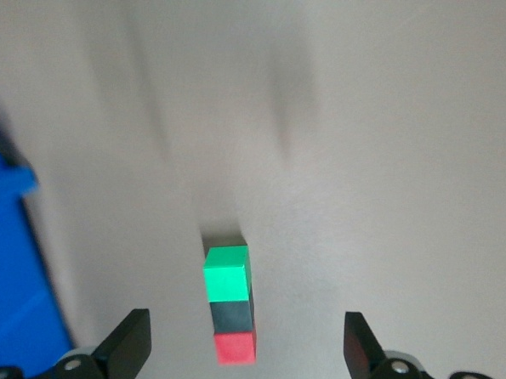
To be in line with the green cube seen at [226, 274], the fingertips should slide 21 millimetres left.
In the pointing direction, the distance still to close between the jaws and the green cube seen at [226, 274] is 82 millimetres.
In the wrist camera image, the vertical offset of the green cube seen at [226, 274] from the gripper's pointing line is 6 millimetres up.
